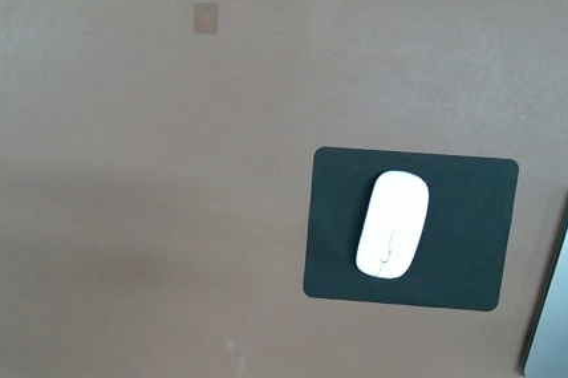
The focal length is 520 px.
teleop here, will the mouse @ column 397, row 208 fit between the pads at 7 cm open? Yes.
